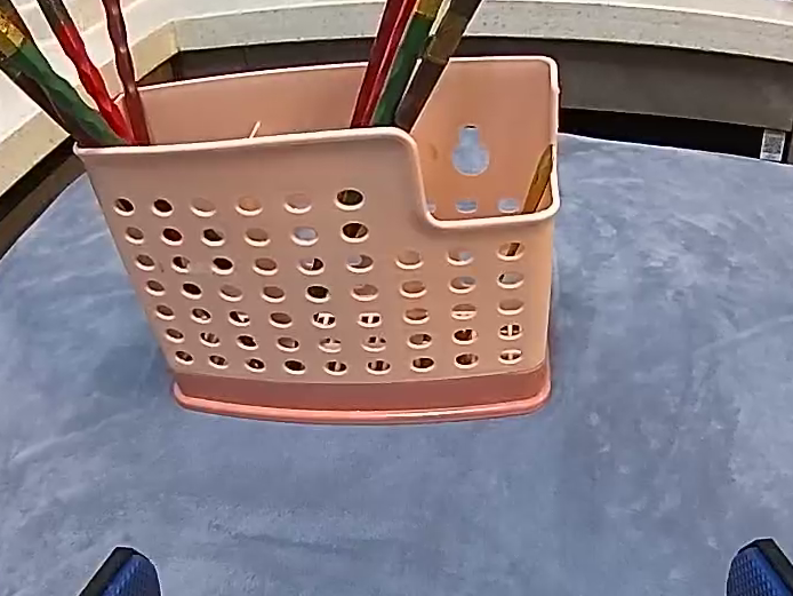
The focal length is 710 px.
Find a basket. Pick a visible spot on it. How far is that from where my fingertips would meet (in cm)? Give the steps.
Where the fingertips would meet: pixel (451, 554), depth ~ 12.9 cm
Basket: pixel (311, 268), depth ~ 27.0 cm
Ahead = object depth - fingertip depth = 27.0 - 12.9 = 14.1 cm
Right of the fingertips ~ -5.3 cm
Down from the fingertips ~ -7.1 cm
Straight-line distance = sqrt(ahead**2 + right**2 + down**2) = sqrt(14.1**2 + (-5.3)**2 + (-7.1)**2) = 16.7 cm
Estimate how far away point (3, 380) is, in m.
0.357
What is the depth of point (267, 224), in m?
0.253
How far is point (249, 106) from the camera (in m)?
0.283
